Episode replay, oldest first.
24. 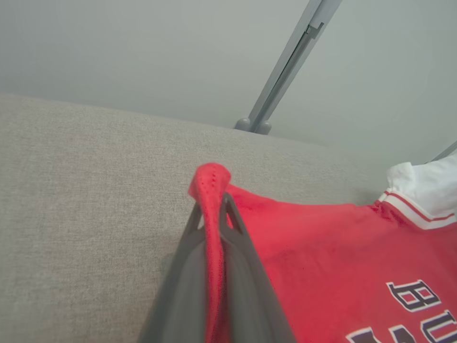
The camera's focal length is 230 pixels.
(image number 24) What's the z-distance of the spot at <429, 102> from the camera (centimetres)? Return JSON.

{"estimate_cm": 84.0}

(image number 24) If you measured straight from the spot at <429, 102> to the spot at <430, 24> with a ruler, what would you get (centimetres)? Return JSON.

{"estimate_cm": 32.3}

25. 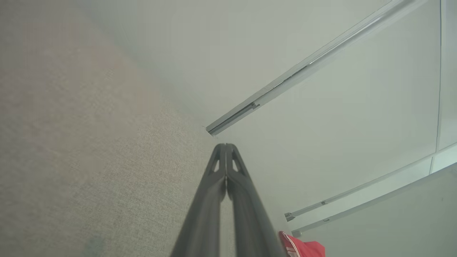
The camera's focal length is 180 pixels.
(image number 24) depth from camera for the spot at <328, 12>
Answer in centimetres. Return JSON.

{"estimate_cm": 50.3}

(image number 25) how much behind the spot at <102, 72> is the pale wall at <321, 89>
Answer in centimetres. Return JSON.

{"estimate_cm": 51.2}

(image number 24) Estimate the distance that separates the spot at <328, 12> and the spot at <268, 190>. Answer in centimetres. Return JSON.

{"estimate_cm": 47.1}

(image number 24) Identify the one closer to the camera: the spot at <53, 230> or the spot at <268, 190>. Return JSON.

{"estimate": "spot at <53, 230>"}

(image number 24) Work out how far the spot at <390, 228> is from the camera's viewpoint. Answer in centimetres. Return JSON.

{"estimate_cm": 26.7}

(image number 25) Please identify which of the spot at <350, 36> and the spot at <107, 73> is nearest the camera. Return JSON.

{"estimate": "spot at <107, 73>"}

